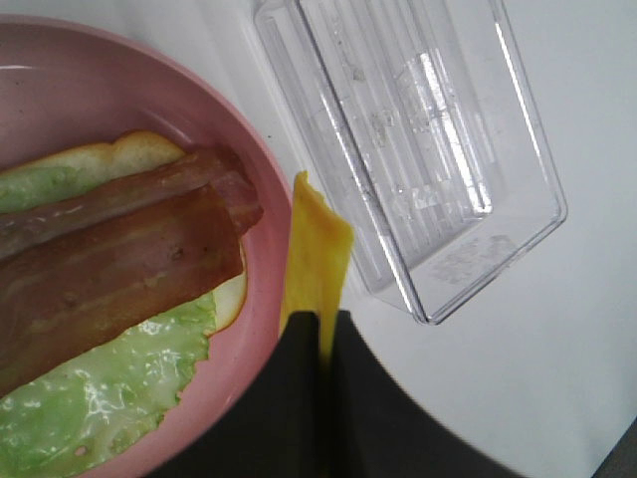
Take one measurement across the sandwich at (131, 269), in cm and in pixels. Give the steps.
Real size ≈ 12.5 cm
Endpoints: (131, 133), (131, 444)
Size in the image = 444 − 133 = 311 px
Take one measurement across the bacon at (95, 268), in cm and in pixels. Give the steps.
Real size ≈ 4.1 cm
Endpoints: (77, 231), (126, 327)
Size in the image = √((126 − 77)² + (327 − 231)²) = 108 px
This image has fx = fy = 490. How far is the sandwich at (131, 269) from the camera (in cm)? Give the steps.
Depth = focal length × real size / size in the image = 490 × 12.5 / 311 = 19.7 cm
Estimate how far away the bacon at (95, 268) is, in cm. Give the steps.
Depth = focal length × real size / size in the image = 490 × 4.1 / 108 = 18.6 cm
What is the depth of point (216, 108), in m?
0.217
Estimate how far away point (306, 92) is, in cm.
27.3
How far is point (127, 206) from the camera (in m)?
0.192
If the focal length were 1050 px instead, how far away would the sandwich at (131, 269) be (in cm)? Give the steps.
Depth = focal length × real size / size in the image = 1050 × 12.5 / 311 = 42.2 cm
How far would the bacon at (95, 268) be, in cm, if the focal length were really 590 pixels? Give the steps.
Depth = focal length × real size / size in the image = 590 × 4.1 / 108 = 22.4 cm
